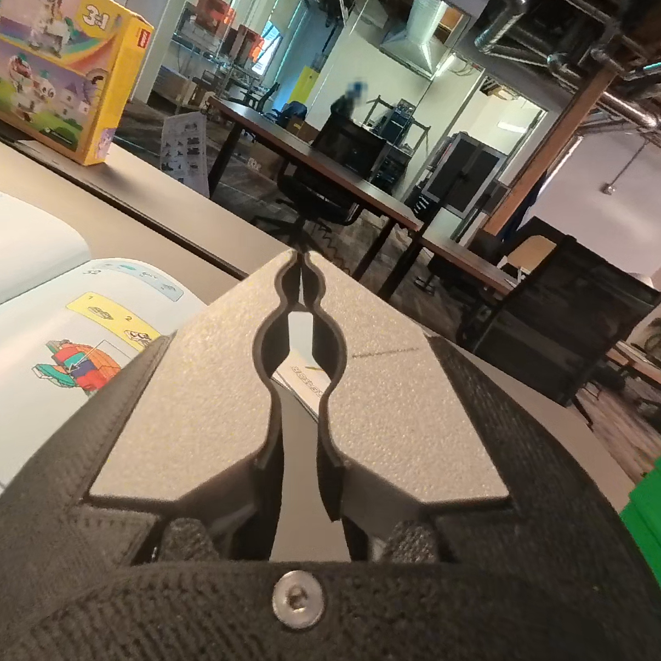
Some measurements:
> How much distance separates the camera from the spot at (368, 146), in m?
Around 3.015 metres.
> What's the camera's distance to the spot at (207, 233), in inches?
The camera is 16.9 inches from the spot at (207, 233).
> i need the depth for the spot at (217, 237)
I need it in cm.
Roughly 43.5 centimetres.
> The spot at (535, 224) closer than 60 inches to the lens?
no
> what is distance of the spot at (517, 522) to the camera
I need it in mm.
That's 66 millimetres.
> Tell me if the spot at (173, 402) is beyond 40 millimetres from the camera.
yes
